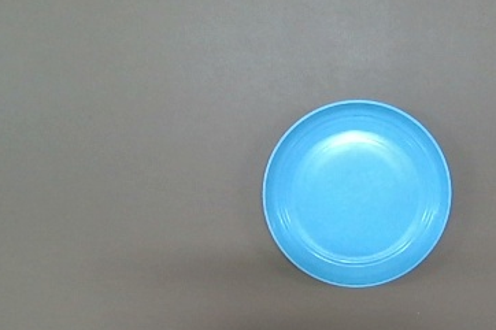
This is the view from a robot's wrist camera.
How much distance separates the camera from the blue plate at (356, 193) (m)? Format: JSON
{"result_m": 0.57}
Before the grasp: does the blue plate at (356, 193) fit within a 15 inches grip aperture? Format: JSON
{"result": true}
